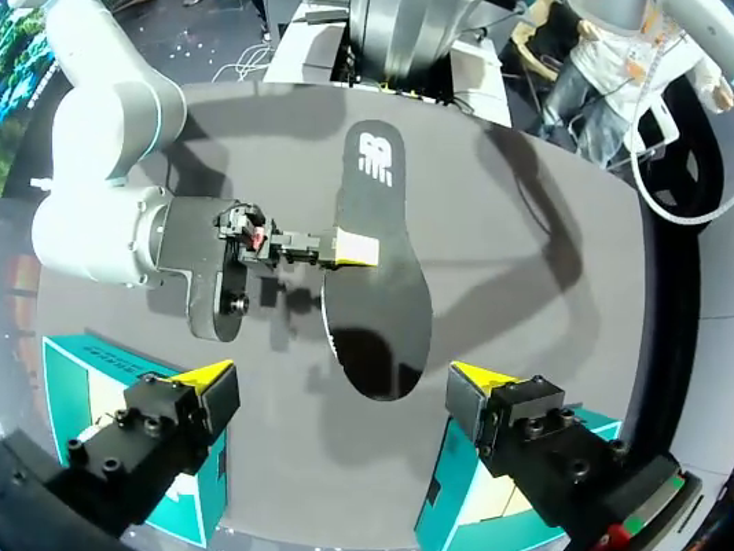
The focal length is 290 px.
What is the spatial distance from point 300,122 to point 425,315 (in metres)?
0.450

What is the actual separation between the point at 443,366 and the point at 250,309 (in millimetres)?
342

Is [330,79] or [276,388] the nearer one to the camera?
[276,388]

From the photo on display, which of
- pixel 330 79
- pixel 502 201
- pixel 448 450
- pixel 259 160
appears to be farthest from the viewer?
pixel 330 79

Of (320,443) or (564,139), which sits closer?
(320,443)

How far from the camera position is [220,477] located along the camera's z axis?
0.382m

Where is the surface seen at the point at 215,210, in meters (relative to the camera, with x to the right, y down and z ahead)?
(-0.117, -0.049, 0.199)

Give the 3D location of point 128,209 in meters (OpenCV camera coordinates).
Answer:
(-0.202, -0.054, 0.181)

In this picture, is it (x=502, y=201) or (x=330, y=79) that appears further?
(x=330, y=79)

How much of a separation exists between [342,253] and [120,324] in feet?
1.720

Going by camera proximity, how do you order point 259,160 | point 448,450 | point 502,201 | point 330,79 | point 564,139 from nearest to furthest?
point 448,450 → point 259,160 → point 502,201 → point 330,79 → point 564,139

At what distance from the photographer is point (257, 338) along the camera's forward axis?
45.2 cm

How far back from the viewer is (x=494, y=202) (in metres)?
0.522

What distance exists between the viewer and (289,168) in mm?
485

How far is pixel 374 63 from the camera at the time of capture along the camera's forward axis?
0.754 meters

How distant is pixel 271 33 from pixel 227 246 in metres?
1.354

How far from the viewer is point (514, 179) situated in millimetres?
534

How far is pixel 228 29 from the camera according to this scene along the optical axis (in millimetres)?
1317

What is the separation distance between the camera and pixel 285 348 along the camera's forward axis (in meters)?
0.456

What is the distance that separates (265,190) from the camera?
47.7cm

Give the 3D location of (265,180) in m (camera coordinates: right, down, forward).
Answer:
(-0.180, -0.169, 0.479)

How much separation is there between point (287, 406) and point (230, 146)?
0.489 metres

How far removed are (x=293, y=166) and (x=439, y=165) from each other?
273 millimetres
